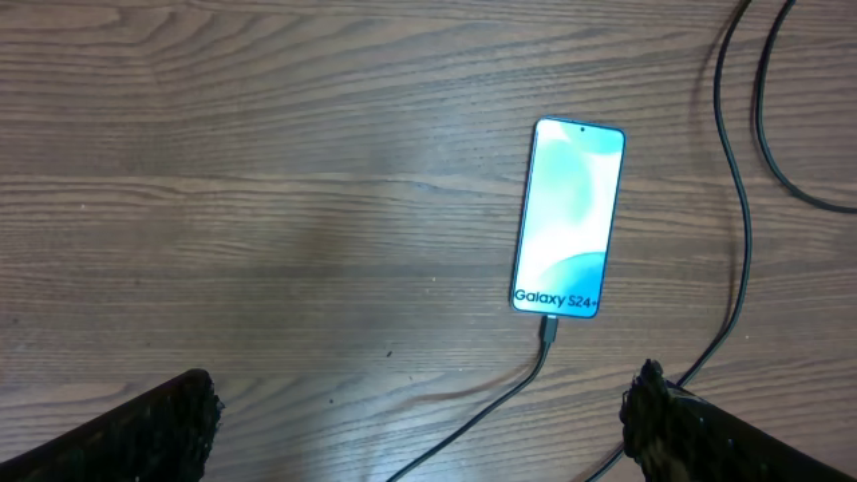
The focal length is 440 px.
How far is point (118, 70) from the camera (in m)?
0.32
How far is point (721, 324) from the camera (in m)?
0.39
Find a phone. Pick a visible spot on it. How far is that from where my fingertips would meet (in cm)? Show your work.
Where the fingertips would meet: at (425, 395), depth ≈ 9.5 cm
Phone: at (579, 149), depth ≈ 35.0 cm
Ahead = object depth - fingertip depth = 35.0 - 9.5 = 25.5 cm
Right of the fingertips ≈ 12.1 cm
Down from the fingertips ≈ -10.8 cm
Distance = √(ahead² + right² + down²) = √(25.5² + 12.1² + (-10.8)²) = 30.2 cm
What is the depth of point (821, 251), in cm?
38.7
